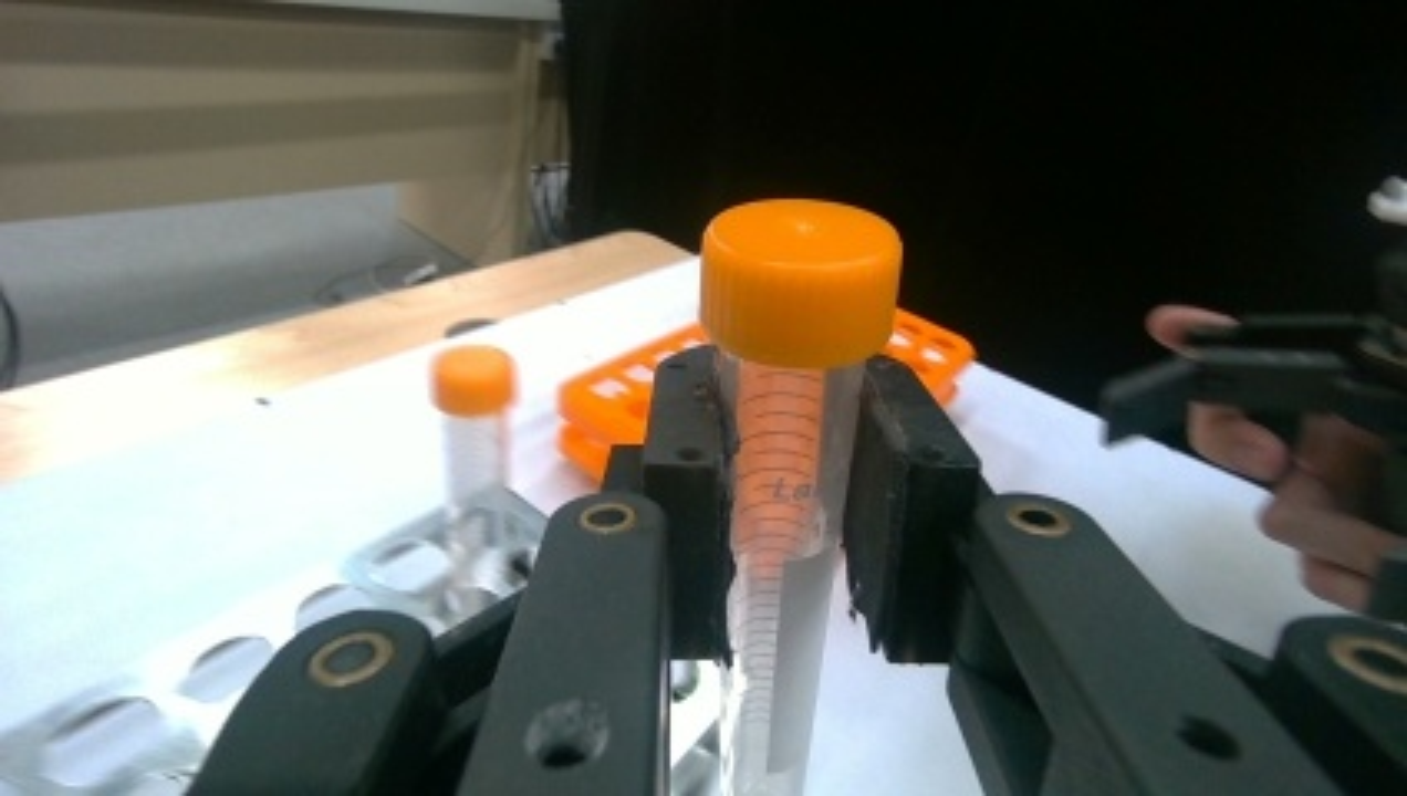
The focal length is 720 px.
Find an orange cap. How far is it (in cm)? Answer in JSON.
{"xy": [801, 283], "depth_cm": 7.8}
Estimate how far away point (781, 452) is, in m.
0.089
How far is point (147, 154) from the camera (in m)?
1.261
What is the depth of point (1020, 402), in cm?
49.2
